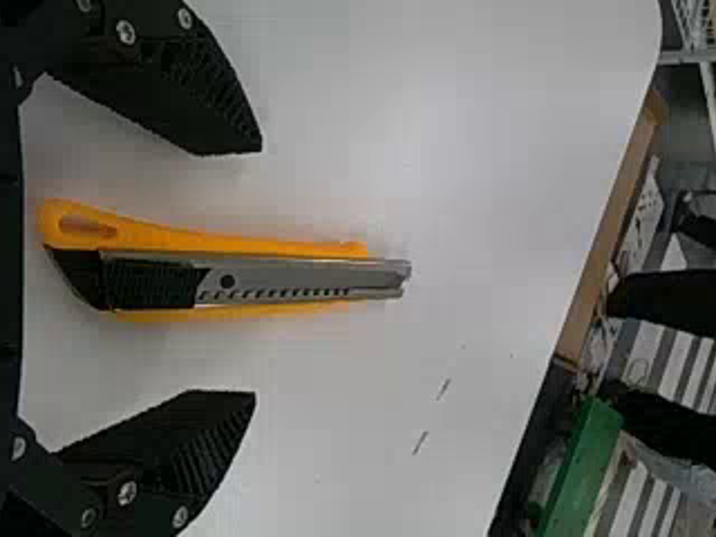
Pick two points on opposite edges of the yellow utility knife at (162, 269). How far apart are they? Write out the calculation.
Real size: about 12.5 cm
Edges: (49, 253), (372, 299)
Apparent size = sqrt((372 - 49)^2 + (299 - 253)^2) = 326 px
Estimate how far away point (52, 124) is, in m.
0.143
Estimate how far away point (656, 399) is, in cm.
291.1
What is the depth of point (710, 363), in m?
5.035
